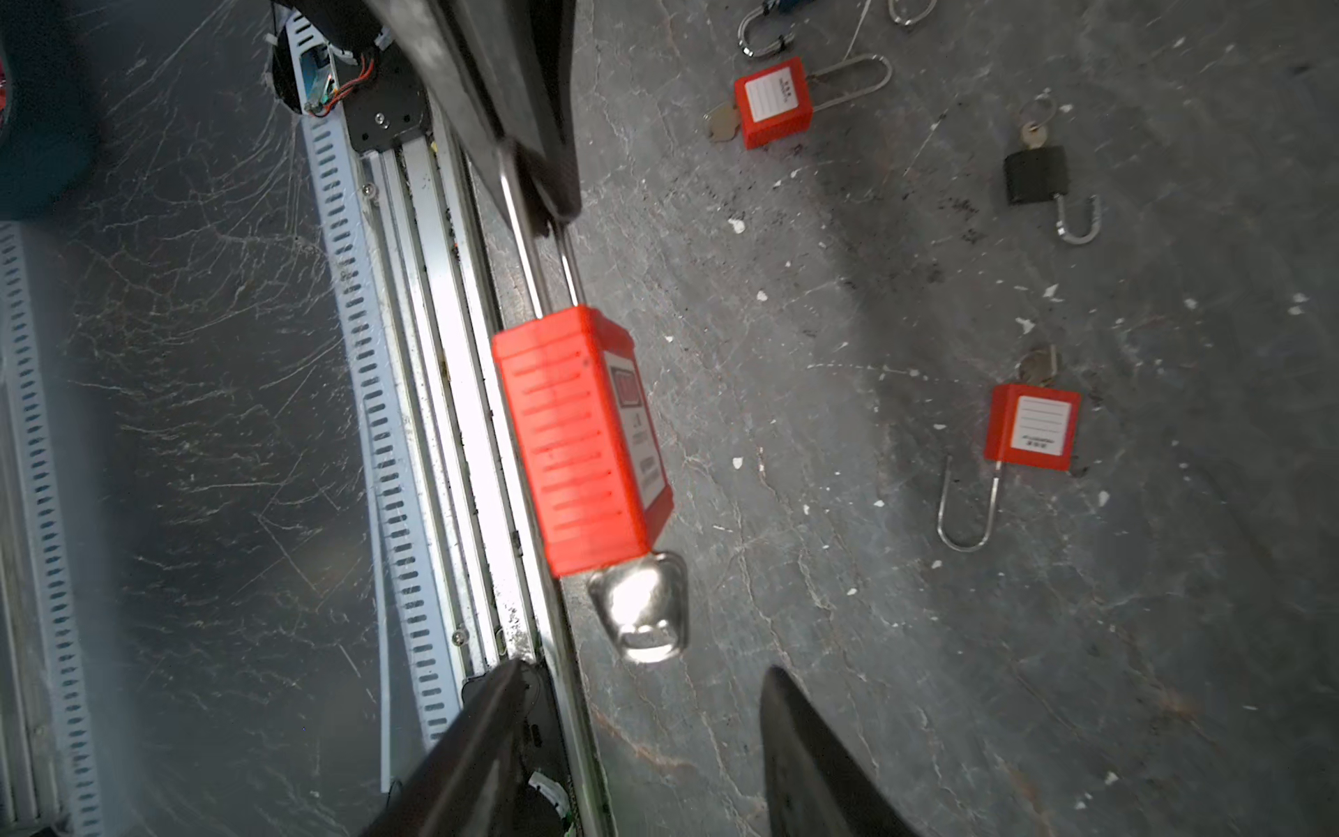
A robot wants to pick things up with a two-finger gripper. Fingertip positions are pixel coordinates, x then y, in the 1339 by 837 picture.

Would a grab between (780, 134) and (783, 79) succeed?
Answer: No

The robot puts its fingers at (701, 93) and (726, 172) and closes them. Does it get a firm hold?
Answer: No

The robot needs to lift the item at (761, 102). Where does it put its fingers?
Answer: [[734, 66], [790, 165]]

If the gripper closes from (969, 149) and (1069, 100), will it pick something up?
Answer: No

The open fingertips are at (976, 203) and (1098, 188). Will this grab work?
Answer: Yes

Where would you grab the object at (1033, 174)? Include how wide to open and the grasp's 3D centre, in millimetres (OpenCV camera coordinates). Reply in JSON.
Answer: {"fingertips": [[985, 199], [1070, 139]], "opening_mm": 58, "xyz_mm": [251, -151, 305]}

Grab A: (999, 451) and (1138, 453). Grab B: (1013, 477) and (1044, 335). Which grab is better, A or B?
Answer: B

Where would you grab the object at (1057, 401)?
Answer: [[974, 400], [1082, 415]]

